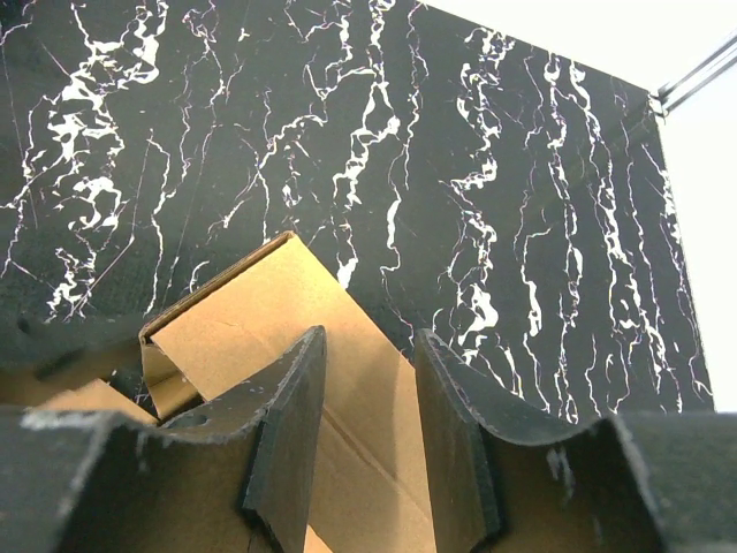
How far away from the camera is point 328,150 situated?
1.303 ft

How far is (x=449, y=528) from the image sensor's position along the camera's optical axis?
0.285 feet

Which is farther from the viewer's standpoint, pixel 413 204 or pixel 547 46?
pixel 547 46

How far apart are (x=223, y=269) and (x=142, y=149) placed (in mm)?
114

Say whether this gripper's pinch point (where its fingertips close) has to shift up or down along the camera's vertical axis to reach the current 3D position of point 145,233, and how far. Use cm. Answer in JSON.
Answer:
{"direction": "up", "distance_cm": 5.4}

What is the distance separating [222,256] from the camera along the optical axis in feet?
1.10

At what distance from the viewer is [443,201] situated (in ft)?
1.37

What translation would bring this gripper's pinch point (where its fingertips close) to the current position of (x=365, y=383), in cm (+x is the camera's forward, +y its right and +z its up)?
(0.5, -0.1, -1.5)

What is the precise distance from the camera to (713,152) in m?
0.56

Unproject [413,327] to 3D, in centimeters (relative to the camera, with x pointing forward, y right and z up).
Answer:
(36.5, 3.3, -3.7)

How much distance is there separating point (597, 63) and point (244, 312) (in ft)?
2.01

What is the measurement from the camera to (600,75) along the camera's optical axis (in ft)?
1.86

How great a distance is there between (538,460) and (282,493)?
53mm

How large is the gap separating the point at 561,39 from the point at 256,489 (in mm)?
646

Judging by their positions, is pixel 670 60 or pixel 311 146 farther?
pixel 670 60

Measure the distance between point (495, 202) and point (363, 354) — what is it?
0.32 metres

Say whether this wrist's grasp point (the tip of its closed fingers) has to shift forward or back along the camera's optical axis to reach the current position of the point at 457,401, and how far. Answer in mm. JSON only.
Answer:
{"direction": "back", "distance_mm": 64}

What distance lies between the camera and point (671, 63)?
0.60m

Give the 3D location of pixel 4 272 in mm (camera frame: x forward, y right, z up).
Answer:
(286, -237, 6)

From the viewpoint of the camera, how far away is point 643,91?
586mm

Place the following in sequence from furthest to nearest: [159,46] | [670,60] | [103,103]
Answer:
1. [670,60]
2. [159,46]
3. [103,103]

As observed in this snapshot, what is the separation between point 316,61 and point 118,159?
0.20 metres

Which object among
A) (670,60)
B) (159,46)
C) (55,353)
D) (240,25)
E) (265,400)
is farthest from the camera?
(670,60)

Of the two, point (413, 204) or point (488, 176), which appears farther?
point (488, 176)

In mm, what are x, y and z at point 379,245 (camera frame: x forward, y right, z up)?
(381, 5, 30)

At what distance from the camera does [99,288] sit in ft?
0.99

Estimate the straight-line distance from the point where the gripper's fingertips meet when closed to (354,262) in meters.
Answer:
0.22
